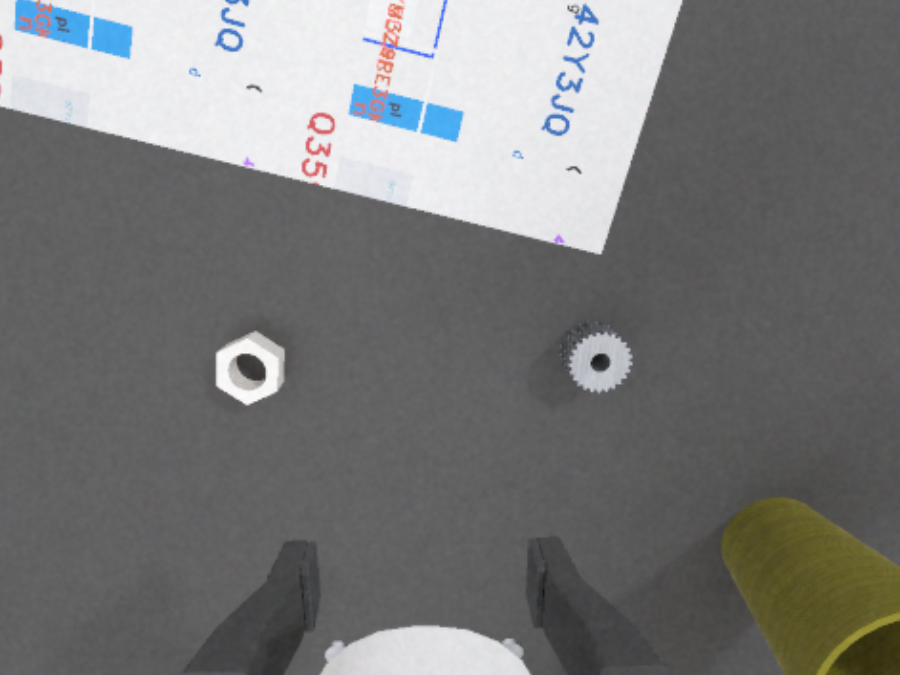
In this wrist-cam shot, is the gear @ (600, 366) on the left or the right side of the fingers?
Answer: right
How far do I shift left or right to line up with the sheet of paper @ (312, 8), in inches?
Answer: left by 1.6 inches
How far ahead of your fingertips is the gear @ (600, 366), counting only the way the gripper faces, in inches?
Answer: 3.9 inches
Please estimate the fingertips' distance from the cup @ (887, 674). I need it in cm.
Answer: 20.8 centimetres
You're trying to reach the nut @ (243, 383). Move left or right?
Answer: left
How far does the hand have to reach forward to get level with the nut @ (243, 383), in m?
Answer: 0.108 metres
